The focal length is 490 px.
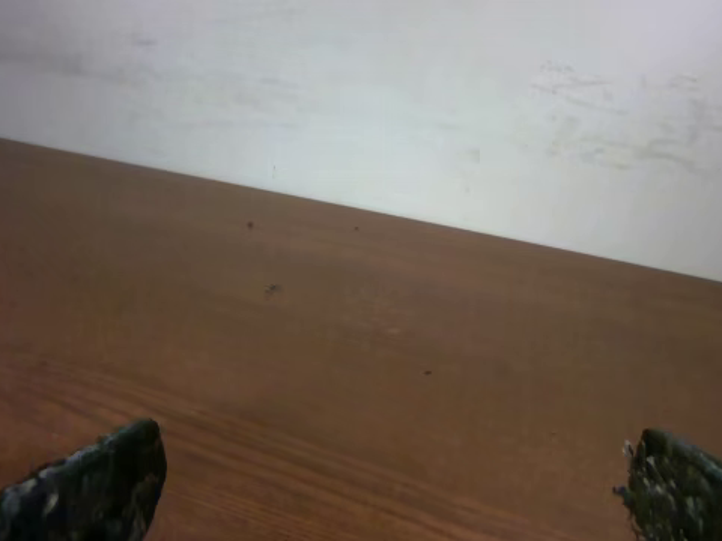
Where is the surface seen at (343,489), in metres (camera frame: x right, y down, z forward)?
(-0.010, 0.128, 0.286)

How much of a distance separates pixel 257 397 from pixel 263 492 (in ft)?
0.25

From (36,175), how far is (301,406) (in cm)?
56.8

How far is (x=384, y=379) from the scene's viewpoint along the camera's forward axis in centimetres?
37.0

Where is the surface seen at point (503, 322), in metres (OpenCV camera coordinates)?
(0.132, 0.048, 0.443)

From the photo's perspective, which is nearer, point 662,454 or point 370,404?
point 662,454

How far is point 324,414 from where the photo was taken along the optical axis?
337 millimetres

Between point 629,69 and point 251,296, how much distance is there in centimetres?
44.6

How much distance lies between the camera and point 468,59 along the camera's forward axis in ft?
1.75

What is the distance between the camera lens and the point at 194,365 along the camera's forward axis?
373mm

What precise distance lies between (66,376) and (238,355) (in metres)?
0.12

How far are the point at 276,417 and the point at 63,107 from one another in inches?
26.10

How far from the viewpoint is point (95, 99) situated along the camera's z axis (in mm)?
730

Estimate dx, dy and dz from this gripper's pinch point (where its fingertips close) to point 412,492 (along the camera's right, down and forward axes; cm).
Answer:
(2.3, 9.6, 19.2)

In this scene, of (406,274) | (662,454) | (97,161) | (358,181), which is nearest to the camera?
(662,454)

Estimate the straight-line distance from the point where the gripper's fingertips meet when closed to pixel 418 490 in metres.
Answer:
0.22

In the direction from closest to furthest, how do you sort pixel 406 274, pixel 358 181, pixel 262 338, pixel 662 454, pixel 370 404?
pixel 662 454
pixel 370 404
pixel 262 338
pixel 406 274
pixel 358 181

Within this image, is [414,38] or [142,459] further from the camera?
[414,38]

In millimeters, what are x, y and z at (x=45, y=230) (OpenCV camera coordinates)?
(-335, -43, 549)

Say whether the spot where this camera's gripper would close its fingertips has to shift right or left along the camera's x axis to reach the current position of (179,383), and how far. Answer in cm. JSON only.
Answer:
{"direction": "left", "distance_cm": 13.5}

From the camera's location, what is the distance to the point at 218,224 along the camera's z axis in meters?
0.59

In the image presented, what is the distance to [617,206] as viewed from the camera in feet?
1.80

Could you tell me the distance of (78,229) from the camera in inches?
21.95

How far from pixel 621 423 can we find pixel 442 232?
1.078 ft

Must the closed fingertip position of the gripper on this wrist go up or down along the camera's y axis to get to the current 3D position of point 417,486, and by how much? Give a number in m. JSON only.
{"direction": "down", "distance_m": 0.094}

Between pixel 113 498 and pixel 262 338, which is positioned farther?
pixel 262 338

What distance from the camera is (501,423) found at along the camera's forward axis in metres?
0.33
